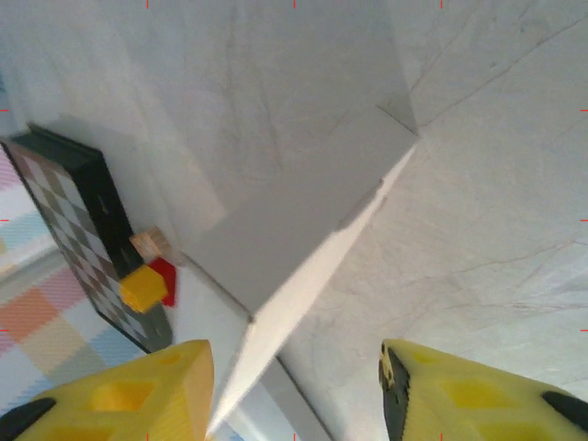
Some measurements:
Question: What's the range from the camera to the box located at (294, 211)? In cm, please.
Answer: 12.5 centimeters.

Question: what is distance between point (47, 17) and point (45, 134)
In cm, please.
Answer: 17.8 centimeters.

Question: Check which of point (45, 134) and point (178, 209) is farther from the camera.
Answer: Point (45, 134).

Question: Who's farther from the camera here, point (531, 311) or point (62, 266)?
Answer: Point (62, 266).

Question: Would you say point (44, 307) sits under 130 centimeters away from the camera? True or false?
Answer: True.

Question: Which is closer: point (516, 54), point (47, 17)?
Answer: Point (516, 54).

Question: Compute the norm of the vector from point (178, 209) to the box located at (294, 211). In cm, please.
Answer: 26.1 centimeters.

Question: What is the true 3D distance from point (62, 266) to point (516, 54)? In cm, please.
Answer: 91.8 centimeters.

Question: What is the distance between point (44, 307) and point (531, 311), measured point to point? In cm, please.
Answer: 87.0 centimeters.

